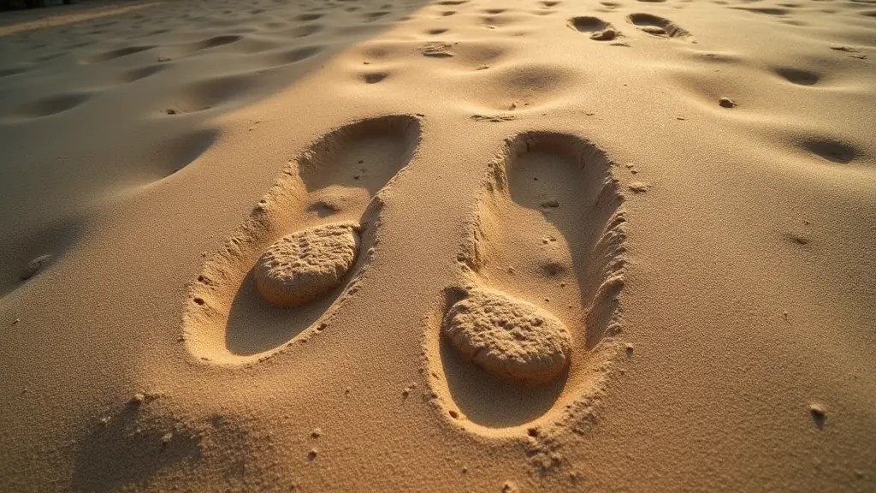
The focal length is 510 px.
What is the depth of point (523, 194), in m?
0.493
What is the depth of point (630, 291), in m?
0.368
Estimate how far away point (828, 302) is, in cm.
35.7
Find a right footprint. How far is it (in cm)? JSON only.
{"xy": [532, 287], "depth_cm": 40.7}
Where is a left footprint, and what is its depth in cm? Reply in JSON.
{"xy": [298, 245], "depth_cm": 43.4}
